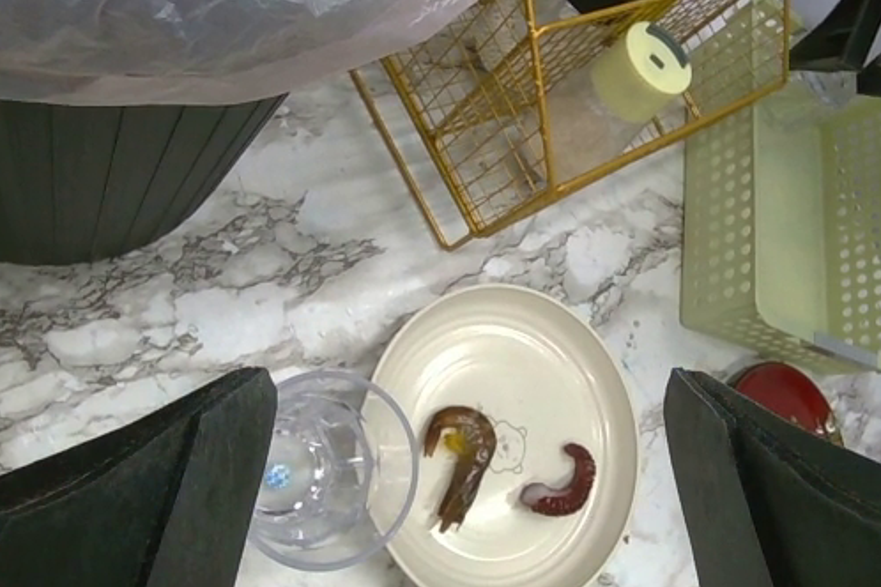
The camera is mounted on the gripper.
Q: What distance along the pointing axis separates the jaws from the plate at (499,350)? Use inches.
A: 7.3
